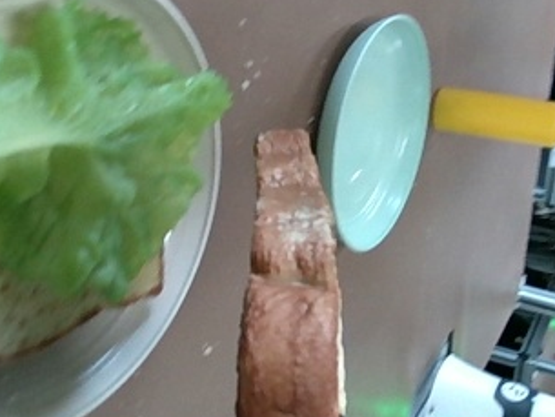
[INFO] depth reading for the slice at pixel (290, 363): 12cm
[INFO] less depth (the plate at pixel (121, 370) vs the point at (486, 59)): The plate at pixel (121, 370)
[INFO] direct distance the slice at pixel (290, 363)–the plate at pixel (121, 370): 25cm
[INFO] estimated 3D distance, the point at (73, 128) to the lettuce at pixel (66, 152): 1cm
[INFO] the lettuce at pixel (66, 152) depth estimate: 27cm
